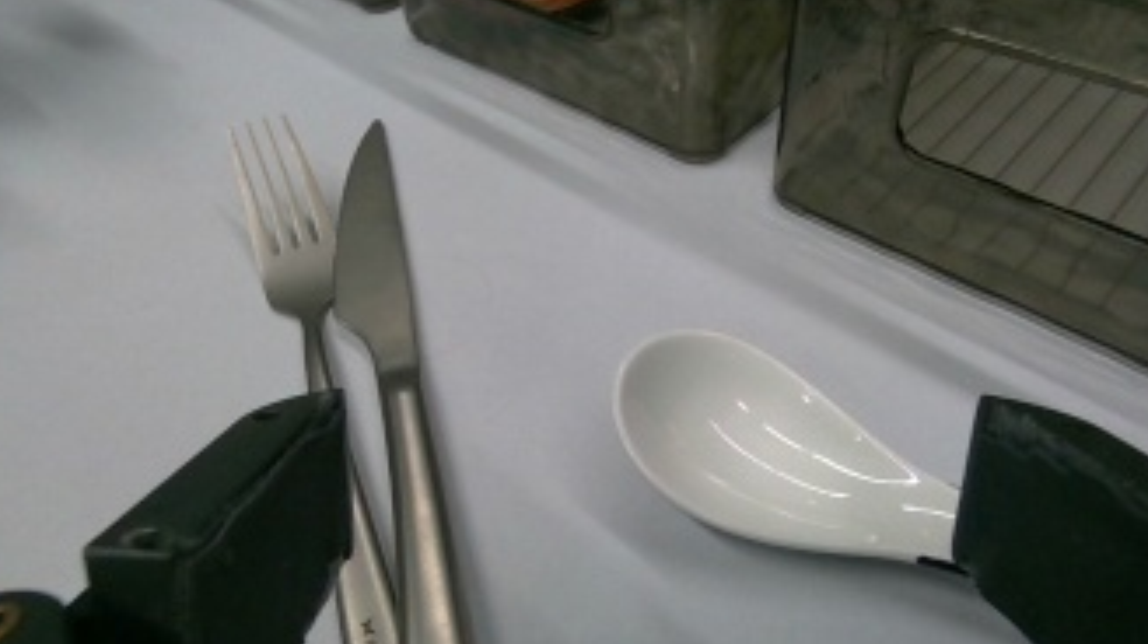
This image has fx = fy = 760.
(1) The length of the white spoon @ (775, 453) is what?
Solution: Around 6.6 cm
(2) Please report the distance between the lens and the white spoon @ (775, 453).
Solution: Around 15.3 cm
